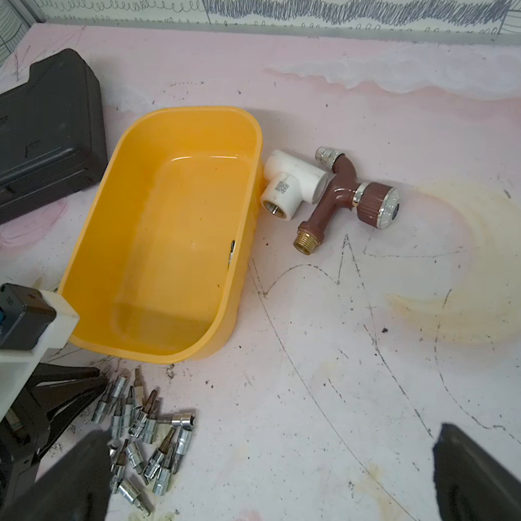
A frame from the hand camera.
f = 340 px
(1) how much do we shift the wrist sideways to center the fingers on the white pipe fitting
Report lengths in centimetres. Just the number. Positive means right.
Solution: +2.7
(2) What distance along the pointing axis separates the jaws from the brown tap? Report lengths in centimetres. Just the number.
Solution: 23.9
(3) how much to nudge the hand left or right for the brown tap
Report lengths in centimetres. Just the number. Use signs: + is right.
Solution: +9.4
